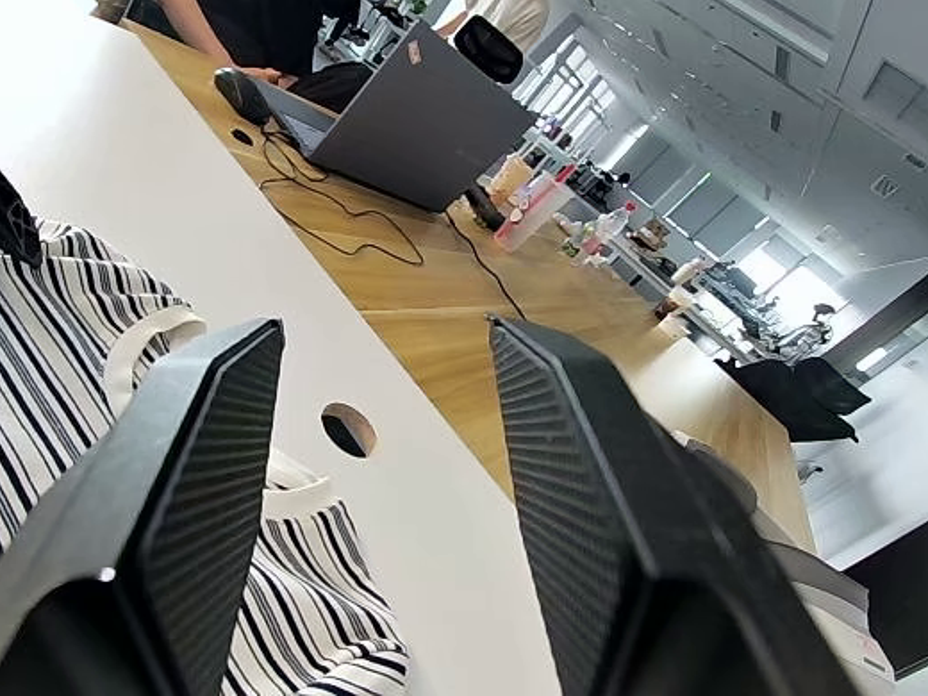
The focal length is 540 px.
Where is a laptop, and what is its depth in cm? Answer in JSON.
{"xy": [427, 124], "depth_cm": 75.8}
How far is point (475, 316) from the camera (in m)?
0.68
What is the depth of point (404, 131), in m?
0.75
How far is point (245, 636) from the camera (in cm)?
23.3
